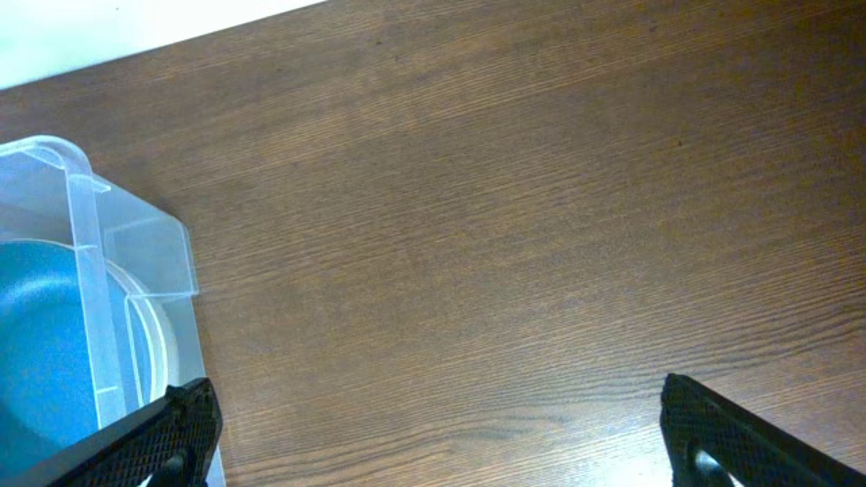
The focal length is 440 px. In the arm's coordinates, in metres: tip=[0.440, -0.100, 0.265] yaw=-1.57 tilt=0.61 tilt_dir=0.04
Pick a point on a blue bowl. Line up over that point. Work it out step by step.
Blue bowl: pixel (46, 384)
Spot straight below the gripper: (437, 343)
Gap right in the picture ≈ -0.304 m
Gap up in the picture ≈ -0.036 m
Picture right, in the arm's axes = (cos(yaw), sin(yaw)) = (cos(-1.57), sin(-1.57)) = (0.001, -1.000)
Picture up, in the arm's axes = (-sin(yaw), cos(yaw)) = (1.000, 0.001)
Move = gap right × picture right + gap up × picture up = -0.304 × (0.001, -1.000) + (-0.036) × (1.000, 0.001) = (-0.036, 0.304) m
Target = tip + move = (0.440, -0.100) + (-0.036, 0.304) = (0.404, 0.204) m
Distance to move = √((-0.036)² + 0.304²) = 0.306 m
Already lined up (within 0.02 m)? 0.306 ≥ 0.02, so no
